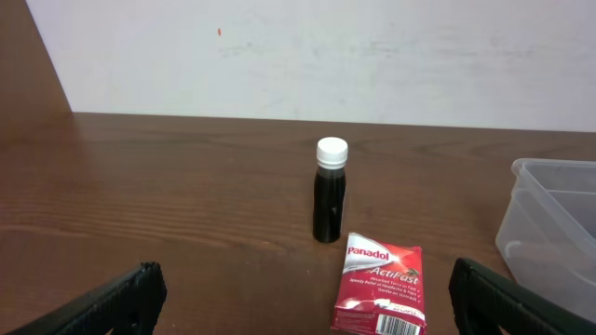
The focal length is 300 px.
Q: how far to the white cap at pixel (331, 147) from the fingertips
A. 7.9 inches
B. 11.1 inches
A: A
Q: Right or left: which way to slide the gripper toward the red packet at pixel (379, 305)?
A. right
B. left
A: A
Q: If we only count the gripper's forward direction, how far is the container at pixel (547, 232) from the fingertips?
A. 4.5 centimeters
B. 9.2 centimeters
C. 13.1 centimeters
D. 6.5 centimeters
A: C
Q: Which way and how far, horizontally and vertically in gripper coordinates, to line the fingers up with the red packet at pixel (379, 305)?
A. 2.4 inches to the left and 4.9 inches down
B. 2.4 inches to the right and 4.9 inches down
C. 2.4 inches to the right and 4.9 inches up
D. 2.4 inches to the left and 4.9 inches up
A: B
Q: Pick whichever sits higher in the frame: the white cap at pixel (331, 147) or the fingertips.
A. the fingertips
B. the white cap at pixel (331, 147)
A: B
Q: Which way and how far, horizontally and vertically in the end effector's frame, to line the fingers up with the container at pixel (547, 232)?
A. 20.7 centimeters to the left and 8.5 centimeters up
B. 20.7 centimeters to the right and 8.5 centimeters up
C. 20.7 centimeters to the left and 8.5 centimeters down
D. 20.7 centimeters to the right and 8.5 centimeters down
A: D
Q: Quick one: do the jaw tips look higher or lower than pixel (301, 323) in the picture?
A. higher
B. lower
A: A
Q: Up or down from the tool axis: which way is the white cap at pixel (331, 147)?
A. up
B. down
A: B
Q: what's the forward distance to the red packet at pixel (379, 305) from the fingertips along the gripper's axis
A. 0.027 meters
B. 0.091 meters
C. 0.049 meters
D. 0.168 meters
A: B
